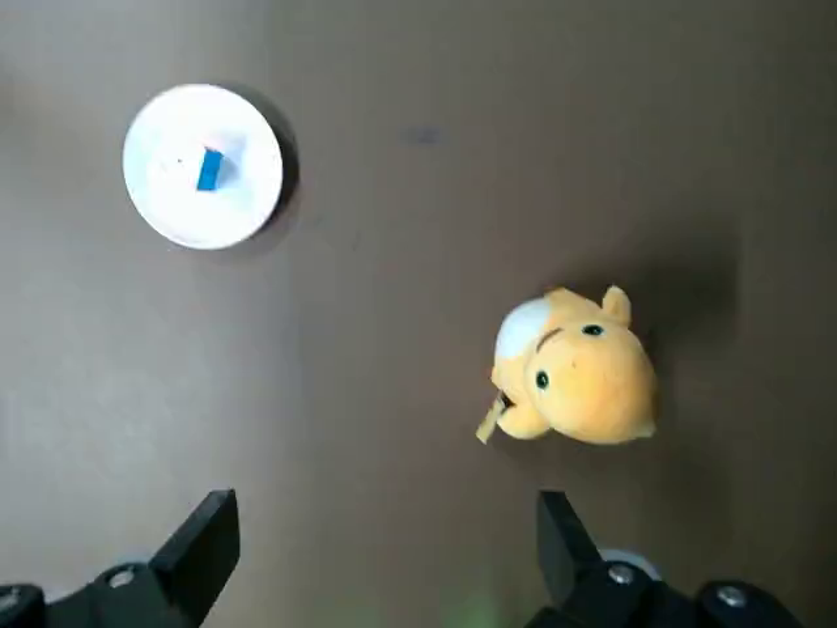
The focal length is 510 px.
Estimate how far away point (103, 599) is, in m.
0.092
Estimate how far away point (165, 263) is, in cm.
61.7
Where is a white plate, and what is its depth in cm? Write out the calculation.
Location: (157, 198)
Edge pixels: (143, 107), (264, 227)
Size in pixels = √((264 − 143)² + (227 − 107)²) = 170 px
Actual size ≈ 19.2 cm
Depth = focal length × actual size / size in pixels = 510 × 19.2 / 170 = 57.6 cm
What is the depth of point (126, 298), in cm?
62.3
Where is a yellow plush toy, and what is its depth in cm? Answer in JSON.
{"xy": [576, 387], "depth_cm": 41.8}
